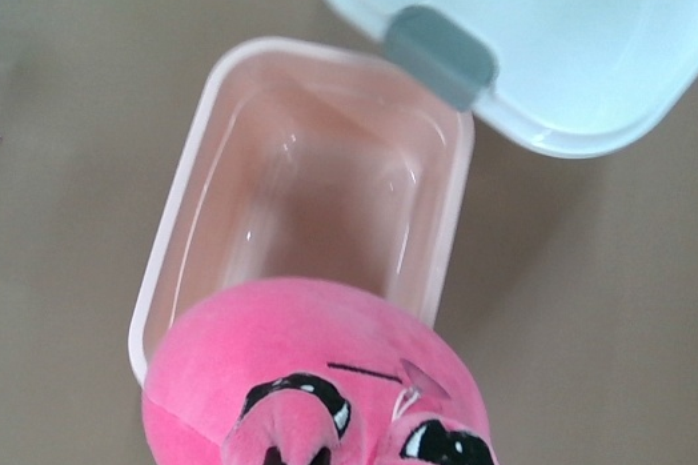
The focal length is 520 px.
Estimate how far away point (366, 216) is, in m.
0.564
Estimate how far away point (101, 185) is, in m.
0.587
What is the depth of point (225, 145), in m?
0.483
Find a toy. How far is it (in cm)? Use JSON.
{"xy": [283, 389], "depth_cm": 17.1}
